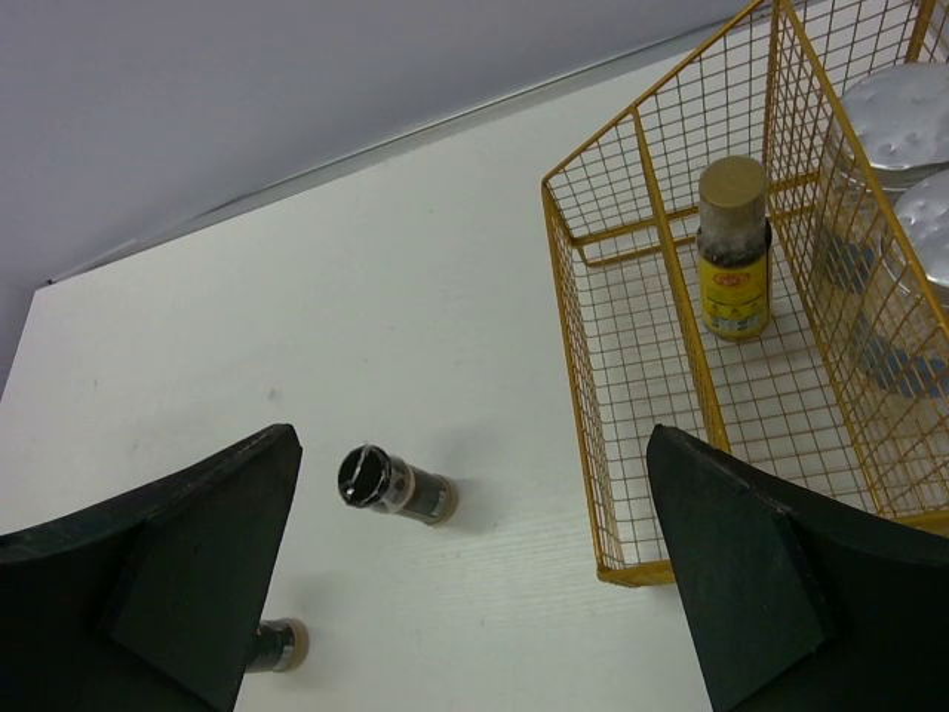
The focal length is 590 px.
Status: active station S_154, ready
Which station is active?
S_154
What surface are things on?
A white tabletop
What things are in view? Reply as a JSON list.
["yellow wire basket", "bottle with yellow label", "clear jars with silver lids", "small dark bottles or jars"]
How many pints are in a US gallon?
There are 8 US pints in a US gallon.
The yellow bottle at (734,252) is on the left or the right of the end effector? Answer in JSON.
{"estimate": "right"}
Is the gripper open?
Yes, it's open
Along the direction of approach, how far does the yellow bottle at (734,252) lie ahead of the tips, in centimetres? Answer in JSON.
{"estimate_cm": 14.6}
